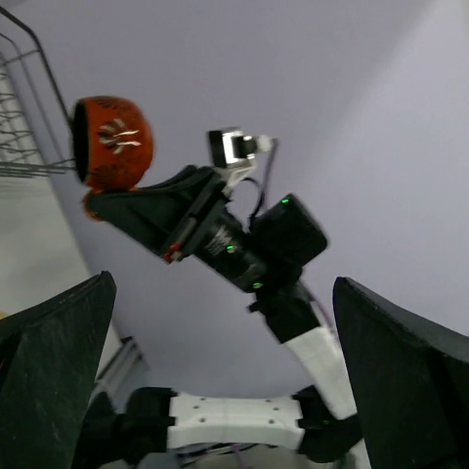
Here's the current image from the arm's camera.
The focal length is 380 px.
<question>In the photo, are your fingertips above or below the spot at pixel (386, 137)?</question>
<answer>Below</answer>
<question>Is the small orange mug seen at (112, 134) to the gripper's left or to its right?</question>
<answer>Left</answer>
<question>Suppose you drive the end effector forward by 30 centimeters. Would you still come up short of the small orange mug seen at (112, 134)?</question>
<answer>No</answer>
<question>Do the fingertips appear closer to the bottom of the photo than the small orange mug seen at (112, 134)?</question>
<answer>Yes</answer>
